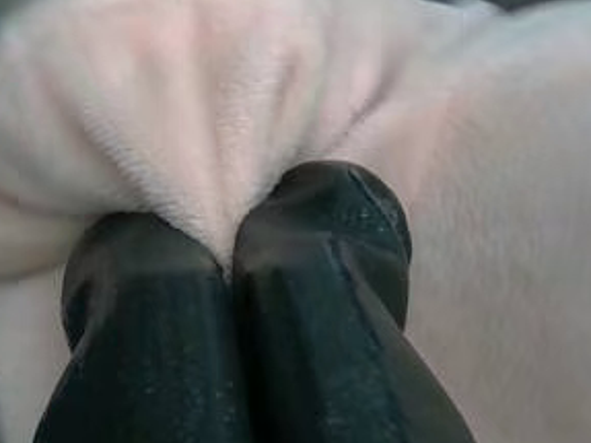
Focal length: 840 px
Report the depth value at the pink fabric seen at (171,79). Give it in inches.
Looks like 4 inches.
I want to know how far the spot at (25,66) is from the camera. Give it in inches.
3 inches, roughly.
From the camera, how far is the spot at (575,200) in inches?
The spot at (575,200) sits about 4 inches away.
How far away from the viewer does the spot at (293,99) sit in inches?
Somewhere near 4 inches.
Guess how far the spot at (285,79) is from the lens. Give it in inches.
Depth: 4 inches.
